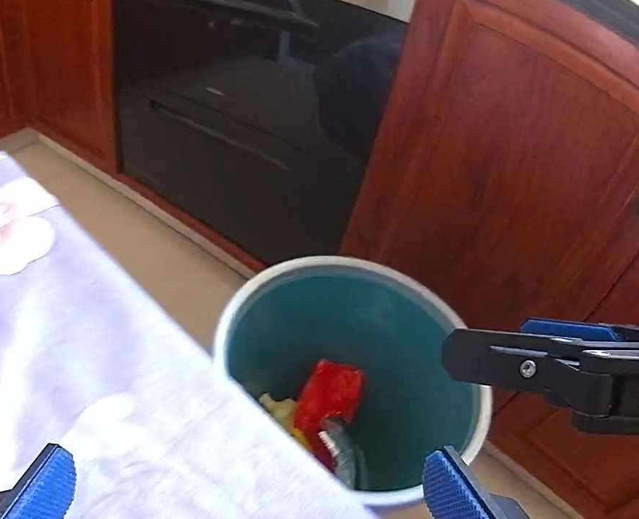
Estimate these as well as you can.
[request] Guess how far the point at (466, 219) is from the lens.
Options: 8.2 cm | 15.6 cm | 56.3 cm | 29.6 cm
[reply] 56.3 cm
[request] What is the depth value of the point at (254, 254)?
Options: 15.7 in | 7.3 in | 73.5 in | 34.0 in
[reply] 34.0 in
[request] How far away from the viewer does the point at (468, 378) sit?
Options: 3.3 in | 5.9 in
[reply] 5.9 in
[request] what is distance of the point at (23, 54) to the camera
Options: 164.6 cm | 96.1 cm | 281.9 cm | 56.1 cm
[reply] 96.1 cm
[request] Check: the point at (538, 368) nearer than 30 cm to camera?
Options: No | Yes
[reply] Yes
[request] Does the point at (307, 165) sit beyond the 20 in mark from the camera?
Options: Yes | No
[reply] Yes
